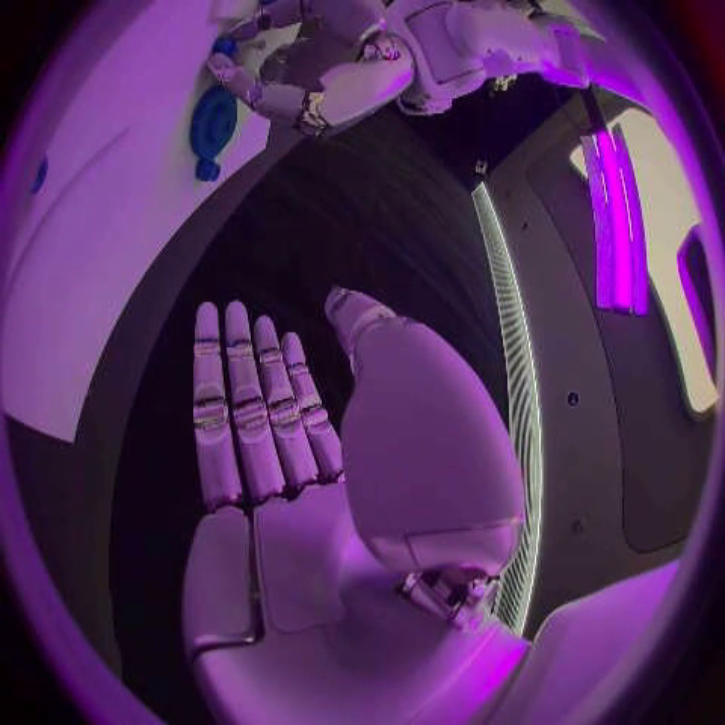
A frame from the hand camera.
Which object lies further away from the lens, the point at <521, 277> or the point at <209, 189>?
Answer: Probably the point at <521, 277>.
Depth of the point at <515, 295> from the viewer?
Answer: That's 1.63 m.
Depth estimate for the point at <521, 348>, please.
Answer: 1.51 m.
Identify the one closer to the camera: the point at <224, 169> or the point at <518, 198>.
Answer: The point at <224, 169> is closer.
